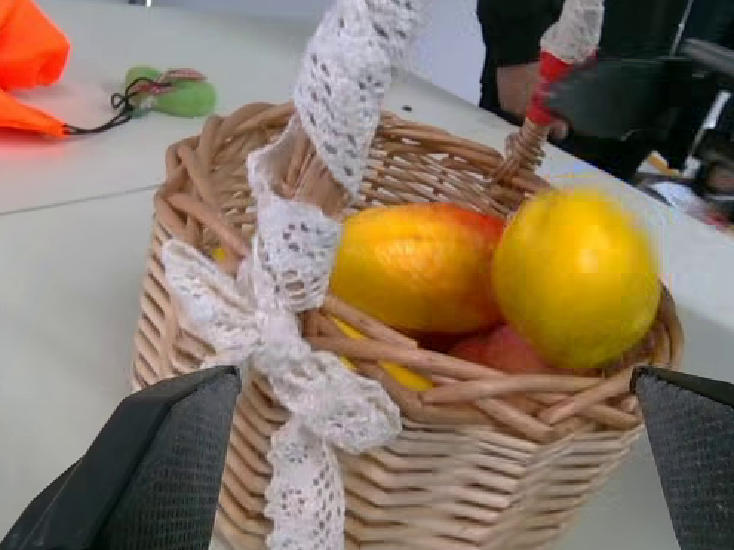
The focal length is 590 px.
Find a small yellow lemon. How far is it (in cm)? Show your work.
Location: (577, 285)
Edge pixels: (517, 215), (639, 337)
Apparent size = sqrt((639 - 517)^2 + (337 - 215)^2) = 173 px
Actual size ≈ 5.2 cm
Depth = focal length * actual size / apparent size = 590 * 5.2 / 173 = 17.7 cm
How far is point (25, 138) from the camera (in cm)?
37.1
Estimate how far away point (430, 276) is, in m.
0.21
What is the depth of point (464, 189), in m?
0.29
